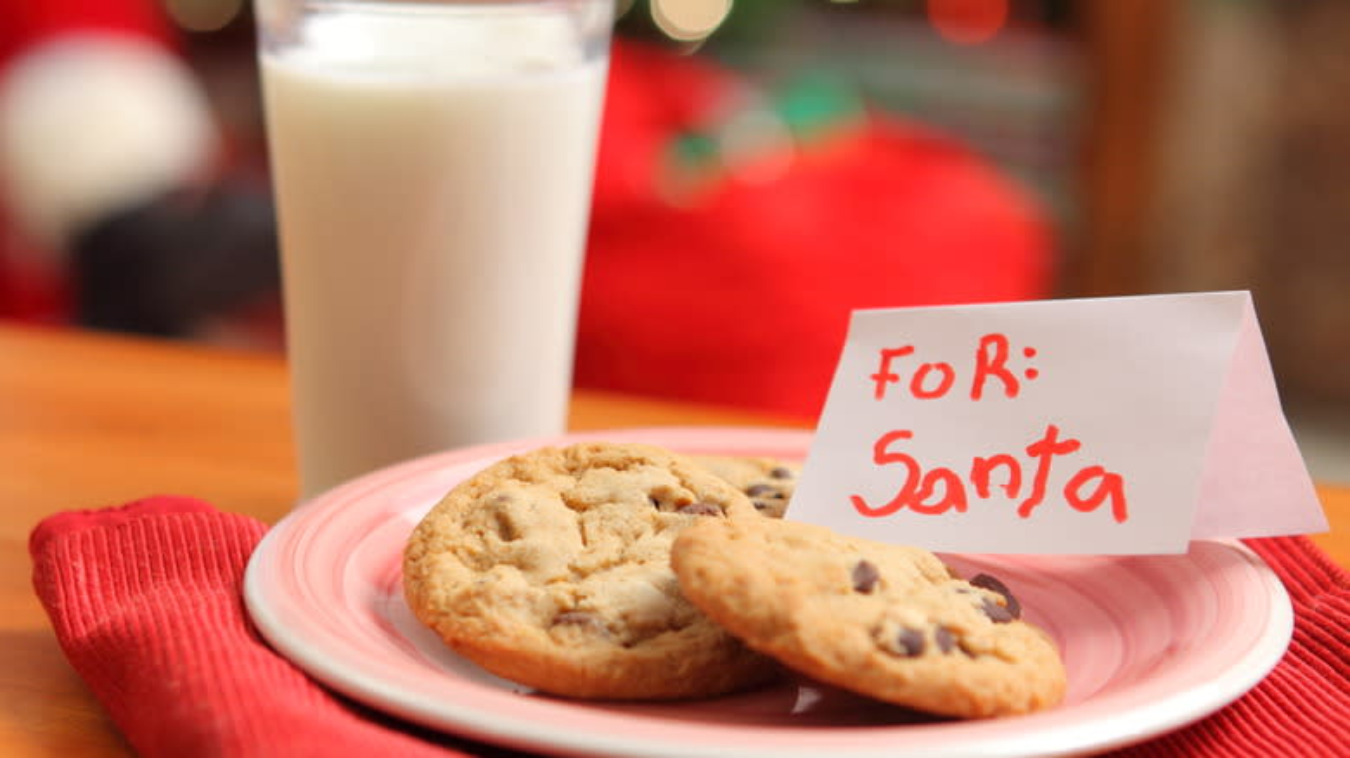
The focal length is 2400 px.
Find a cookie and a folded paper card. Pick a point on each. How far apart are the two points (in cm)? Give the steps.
Cookie: at (869, 616), depth: about 43.9 cm
Folded paper card: at (1056, 428), depth: about 51.3 cm
Offset in the image plane: about 5.7 cm
Depth offset = 51.3 - 43.9 = 7.4 cm
Straight-line distance = sqrt(offset in the image plane^2 + depth offset^2) = sqrt(5.7^2 + 7.4^2) = 9.3 cm
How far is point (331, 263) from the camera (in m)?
0.610
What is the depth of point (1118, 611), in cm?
50.5
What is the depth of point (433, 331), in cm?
61.4
